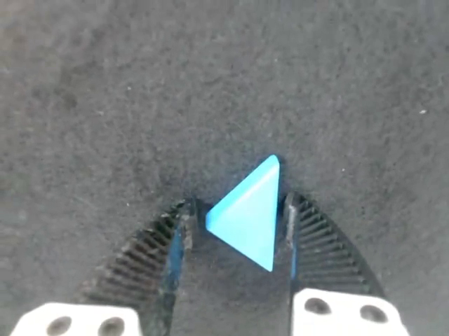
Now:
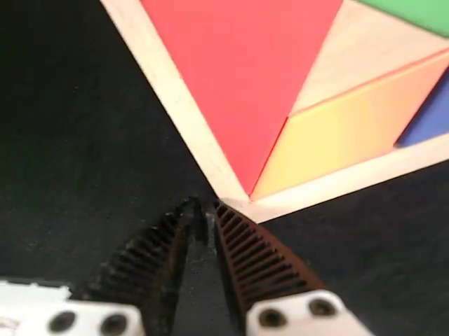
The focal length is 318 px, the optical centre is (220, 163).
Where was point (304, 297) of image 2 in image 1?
on the gripper
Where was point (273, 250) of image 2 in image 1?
on the gripper
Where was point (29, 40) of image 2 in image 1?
out of view
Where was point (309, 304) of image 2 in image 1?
on the gripper
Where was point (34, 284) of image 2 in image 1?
out of view
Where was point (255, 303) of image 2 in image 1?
on the gripper
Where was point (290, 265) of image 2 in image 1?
on the gripper
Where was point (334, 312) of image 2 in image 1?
on the gripper
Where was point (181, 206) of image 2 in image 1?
on the gripper
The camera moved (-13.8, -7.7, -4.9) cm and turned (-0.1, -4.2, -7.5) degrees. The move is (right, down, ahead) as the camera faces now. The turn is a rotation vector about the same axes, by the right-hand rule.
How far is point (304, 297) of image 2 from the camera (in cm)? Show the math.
Match in image 1: it moves with the camera, so can't triangulate
Estimated depth ≈ 7.9 cm
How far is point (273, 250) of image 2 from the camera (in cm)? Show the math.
Match in image 1: it moves with the camera, so can't triangulate
Estimated depth ≈ 9.9 cm
